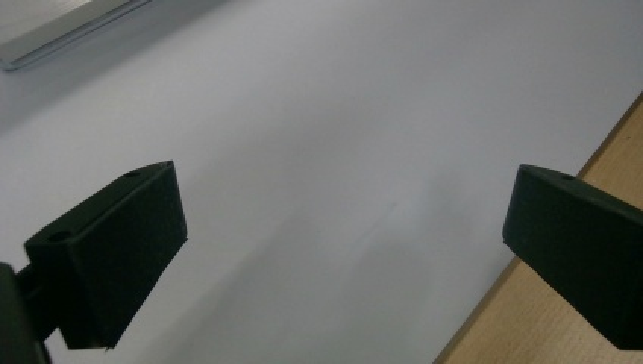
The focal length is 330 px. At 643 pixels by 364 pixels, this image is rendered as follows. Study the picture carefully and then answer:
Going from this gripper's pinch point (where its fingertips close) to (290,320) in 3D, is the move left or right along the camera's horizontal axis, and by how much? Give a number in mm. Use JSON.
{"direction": "left", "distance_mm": 21}

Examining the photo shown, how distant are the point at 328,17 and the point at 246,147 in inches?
3.98

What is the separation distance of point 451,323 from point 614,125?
0.399 feet

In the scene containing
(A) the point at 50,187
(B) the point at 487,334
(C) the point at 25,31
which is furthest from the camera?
(C) the point at 25,31

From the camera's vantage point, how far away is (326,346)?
109 mm

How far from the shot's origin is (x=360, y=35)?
0.186 meters

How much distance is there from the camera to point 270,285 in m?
0.119

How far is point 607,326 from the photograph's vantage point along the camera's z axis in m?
0.062

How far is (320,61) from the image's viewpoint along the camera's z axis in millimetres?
177

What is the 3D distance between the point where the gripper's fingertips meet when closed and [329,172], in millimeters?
32

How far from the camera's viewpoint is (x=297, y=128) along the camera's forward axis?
0.155 meters

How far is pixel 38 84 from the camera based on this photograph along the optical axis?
0.179 meters

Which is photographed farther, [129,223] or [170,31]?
[170,31]

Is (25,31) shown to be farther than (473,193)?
Yes

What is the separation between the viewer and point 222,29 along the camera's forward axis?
194 mm

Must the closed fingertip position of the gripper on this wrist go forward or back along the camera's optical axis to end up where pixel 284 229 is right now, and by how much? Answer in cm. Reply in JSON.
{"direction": "forward", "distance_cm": 1.8}

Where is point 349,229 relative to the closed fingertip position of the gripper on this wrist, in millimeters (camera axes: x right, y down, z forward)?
(1, 17, 17)

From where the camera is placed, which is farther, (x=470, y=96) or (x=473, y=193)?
(x=470, y=96)

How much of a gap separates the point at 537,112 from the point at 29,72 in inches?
10.59

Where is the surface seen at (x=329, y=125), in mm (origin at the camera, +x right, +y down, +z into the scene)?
(4, -27, 155)

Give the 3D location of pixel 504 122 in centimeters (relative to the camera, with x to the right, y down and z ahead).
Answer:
(8.4, -2.8, 15.1)

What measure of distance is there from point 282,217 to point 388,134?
0.062 metres

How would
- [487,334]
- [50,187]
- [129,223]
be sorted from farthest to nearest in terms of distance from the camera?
[50,187] → [487,334] → [129,223]

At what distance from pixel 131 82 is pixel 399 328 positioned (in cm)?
17.7

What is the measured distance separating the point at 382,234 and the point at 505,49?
0.419 feet

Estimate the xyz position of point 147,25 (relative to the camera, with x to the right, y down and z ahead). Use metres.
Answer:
(-0.106, -0.096, 0.200)

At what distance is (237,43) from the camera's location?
18.8 centimetres
